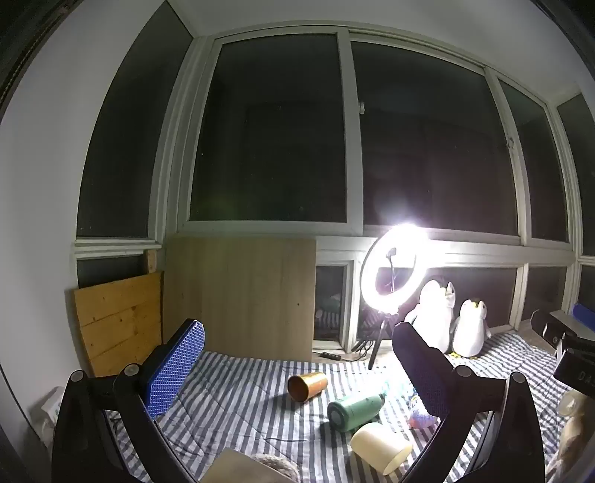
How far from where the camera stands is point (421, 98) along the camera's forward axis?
74.2 centimetres

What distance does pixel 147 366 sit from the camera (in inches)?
2.75

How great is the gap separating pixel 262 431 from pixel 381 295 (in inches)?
19.30

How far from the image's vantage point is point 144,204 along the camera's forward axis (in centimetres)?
71.6

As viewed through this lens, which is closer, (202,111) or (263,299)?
(263,299)

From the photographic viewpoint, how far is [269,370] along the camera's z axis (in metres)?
0.613

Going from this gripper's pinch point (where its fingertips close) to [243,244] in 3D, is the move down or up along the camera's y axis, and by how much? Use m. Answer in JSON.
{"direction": "up", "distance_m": 0.063}

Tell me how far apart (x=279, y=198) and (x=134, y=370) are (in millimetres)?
759

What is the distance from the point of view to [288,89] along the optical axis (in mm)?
770

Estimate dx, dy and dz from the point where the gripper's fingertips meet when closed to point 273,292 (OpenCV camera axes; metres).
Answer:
(-0.078, 0.089, 0.584)

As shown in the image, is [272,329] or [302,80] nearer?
[272,329]

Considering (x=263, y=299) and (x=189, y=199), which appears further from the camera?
(x=189, y=199)

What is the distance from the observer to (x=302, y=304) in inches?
27.68

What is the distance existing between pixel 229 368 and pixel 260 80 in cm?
111.2

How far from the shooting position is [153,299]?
2.263 ft

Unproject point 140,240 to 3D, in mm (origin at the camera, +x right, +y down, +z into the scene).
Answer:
(-560, -45, 670)

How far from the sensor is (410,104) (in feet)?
2.456

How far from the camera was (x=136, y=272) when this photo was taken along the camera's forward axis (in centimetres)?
68.1

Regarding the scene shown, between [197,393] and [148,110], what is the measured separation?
989 mm

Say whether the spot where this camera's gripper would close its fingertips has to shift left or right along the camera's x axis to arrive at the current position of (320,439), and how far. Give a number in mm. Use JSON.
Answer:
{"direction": "right", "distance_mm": 43}

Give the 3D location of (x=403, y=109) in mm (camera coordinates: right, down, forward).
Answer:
(443, -610, 752)

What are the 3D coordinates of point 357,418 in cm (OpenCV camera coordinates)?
(11.6, 32.7, 35.7)

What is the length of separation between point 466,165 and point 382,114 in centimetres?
43.3

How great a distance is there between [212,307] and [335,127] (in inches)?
30.69

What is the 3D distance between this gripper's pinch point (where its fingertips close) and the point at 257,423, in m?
0.424
